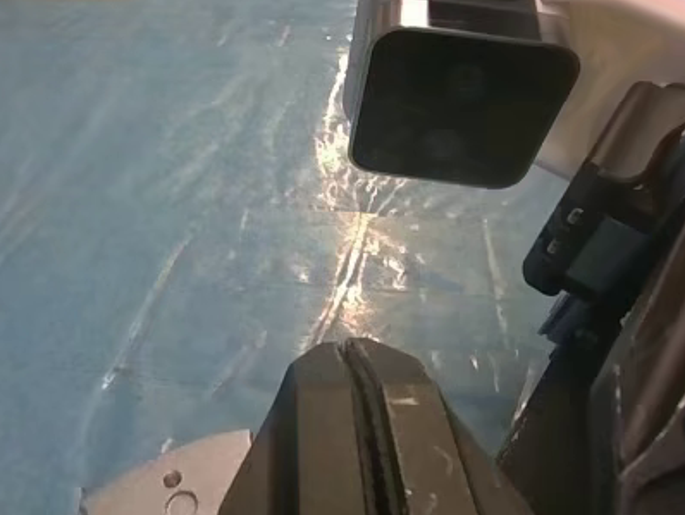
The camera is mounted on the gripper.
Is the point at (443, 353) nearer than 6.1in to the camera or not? No
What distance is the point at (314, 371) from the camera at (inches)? Its depth is about 3.4in.
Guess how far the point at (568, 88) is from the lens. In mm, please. Close to 125mm.
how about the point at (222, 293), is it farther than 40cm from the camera No
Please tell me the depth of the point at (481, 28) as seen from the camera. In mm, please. About 119mm.
